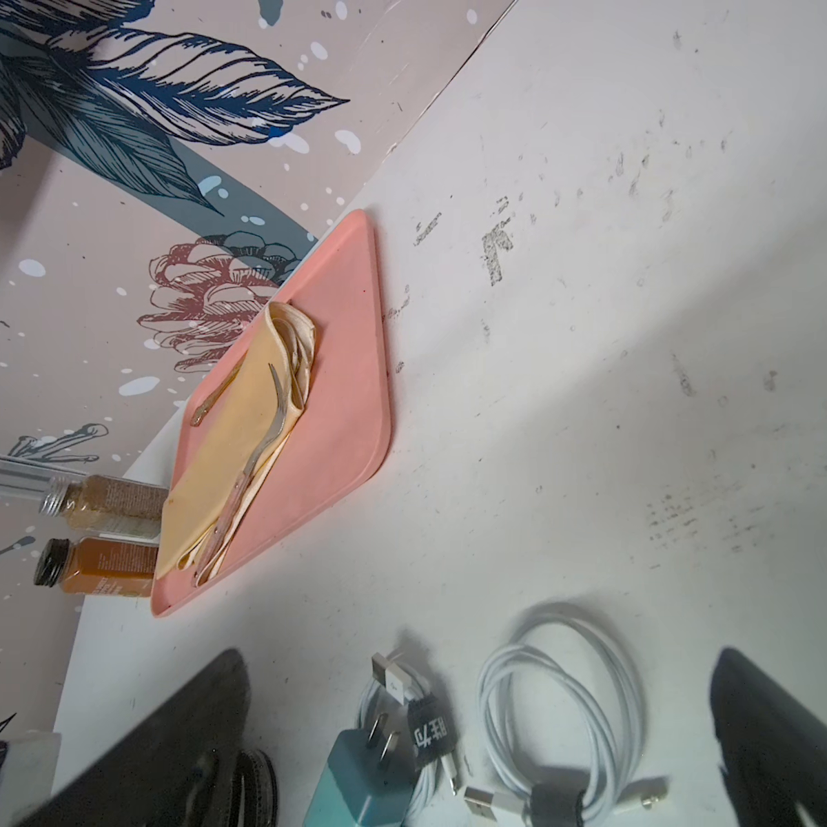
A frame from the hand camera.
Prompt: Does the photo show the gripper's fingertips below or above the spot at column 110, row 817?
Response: Above.

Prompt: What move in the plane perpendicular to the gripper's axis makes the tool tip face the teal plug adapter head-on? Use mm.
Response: 52 millimetres to the left; 147 millimetres down.

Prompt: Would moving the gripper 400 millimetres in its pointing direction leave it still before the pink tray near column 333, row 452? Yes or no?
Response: No.

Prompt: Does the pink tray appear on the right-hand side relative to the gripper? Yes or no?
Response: No.

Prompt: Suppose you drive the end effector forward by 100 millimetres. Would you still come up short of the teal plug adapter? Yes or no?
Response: No.

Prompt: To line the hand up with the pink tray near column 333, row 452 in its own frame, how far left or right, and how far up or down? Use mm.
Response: 116 millimetres to the left; 103 millimetres down.

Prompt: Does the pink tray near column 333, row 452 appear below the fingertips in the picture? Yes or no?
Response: No.

